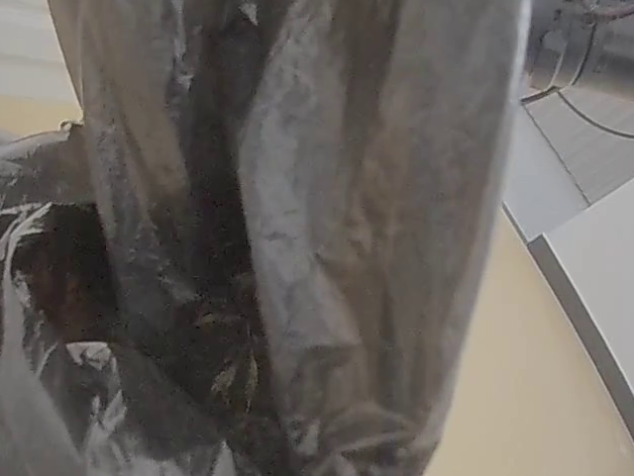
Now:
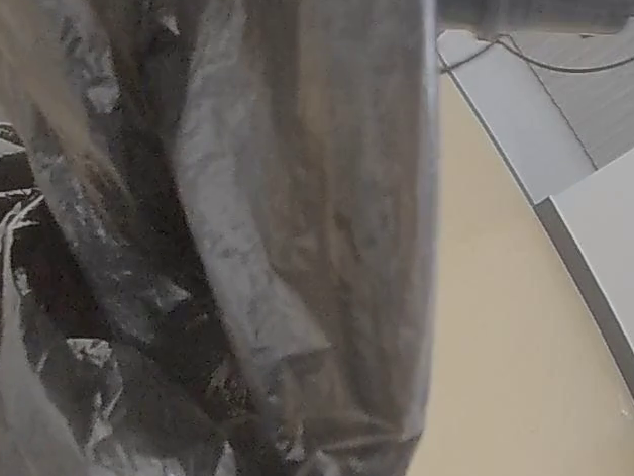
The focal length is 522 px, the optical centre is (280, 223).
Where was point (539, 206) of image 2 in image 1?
[532, 244]
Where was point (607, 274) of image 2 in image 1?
[602, 311]
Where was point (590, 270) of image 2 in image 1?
[584, 307]
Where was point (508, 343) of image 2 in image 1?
[505, 388]
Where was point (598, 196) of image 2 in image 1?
[592, 234]
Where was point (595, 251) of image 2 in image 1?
[589, 288]
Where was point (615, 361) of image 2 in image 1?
[612, 398]
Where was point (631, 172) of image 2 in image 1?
[624, 208]
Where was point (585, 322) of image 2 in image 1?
[581, 361]
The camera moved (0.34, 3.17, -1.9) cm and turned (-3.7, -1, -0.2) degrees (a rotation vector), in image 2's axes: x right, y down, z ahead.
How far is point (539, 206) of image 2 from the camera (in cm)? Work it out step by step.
Same point in image 1: (532, 244)
Lens distortion: too large to triangulate
Estimated depth ~ 209.8 cm
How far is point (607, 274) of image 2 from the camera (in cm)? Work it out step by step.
Same point in image 1: (602, 311)
Lens distortion: too large to triangulate
Estimated depth ~ 193.9 cm
